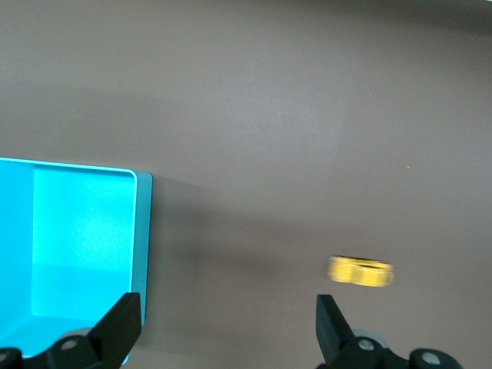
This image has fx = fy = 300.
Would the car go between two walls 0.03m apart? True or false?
false
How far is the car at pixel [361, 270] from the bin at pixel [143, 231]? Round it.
about 0.41m
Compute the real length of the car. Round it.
about 0.13m
